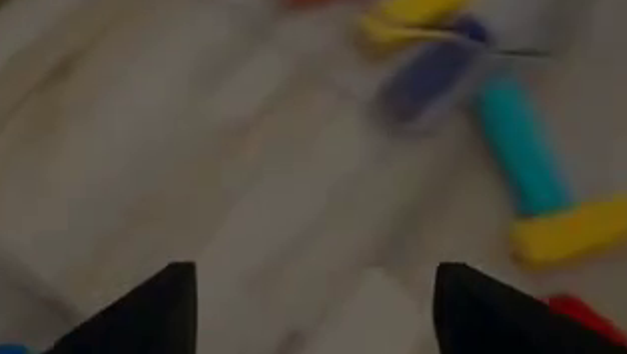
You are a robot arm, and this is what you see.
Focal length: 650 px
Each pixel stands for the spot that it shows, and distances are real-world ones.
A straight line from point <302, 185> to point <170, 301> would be 24.9 centimeters long.
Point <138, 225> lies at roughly 30.7 centimeters from the camera.
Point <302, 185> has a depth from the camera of 33.4 centimeters.
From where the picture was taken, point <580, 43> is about 41.1 centimeters away.
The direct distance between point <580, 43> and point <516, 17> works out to 4.3 centimeters.
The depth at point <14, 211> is 29.6 centimeters.
